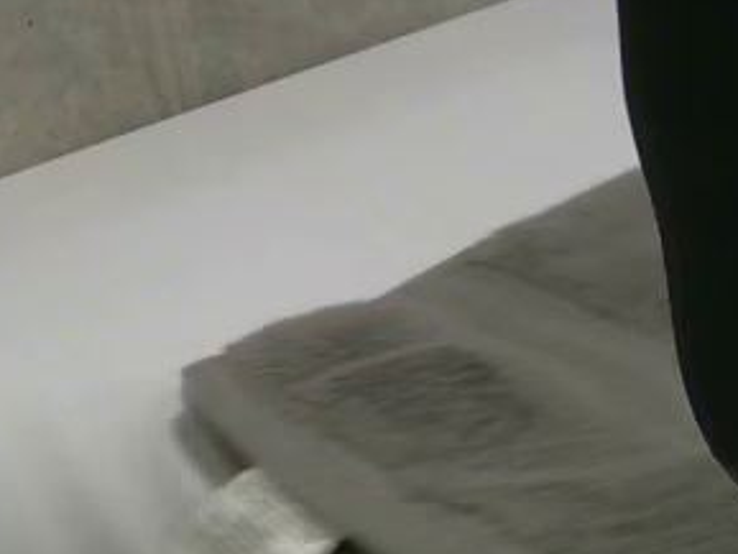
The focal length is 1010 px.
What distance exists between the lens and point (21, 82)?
2.080 feet

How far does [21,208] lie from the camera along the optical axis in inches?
22.83

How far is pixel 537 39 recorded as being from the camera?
70.0 centimetres

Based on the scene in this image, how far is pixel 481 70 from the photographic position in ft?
2.14

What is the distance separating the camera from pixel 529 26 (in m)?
0.73

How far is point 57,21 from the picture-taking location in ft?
2.08

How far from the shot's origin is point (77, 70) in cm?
65.1

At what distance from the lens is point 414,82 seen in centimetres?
65.5
